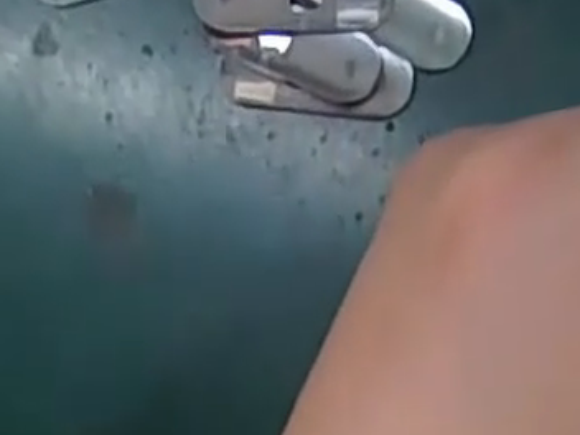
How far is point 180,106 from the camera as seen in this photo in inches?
12.01

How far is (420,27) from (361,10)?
16 millimetres

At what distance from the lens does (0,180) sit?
31.1cm

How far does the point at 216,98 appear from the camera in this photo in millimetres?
303

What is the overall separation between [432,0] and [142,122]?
3.20 inches

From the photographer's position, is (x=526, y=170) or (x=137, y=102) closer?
(x=526, y=170)

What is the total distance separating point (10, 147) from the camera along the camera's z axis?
1.023ft

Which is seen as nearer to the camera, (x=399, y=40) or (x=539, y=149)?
(x=539, y=149)

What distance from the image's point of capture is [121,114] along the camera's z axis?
30.7 cm

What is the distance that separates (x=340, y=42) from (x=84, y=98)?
2.74 inches

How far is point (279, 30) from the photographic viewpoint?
0.30 meters

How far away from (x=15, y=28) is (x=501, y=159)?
22.1 centimetres

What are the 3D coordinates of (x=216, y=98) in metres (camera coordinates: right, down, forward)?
(-0.019, -0.031, 0.303)

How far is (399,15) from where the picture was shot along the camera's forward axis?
0.30 m

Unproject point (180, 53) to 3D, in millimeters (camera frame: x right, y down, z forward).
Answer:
(-29, -43, 307)

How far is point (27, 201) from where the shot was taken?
0.31m

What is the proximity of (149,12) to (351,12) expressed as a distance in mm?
54

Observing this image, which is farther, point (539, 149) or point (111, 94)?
point (111, 94)

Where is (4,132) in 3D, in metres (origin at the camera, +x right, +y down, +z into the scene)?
(-0.077, -0.023, 0.313)

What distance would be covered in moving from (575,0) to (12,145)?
0.15 meters

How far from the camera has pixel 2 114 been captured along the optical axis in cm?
31.3
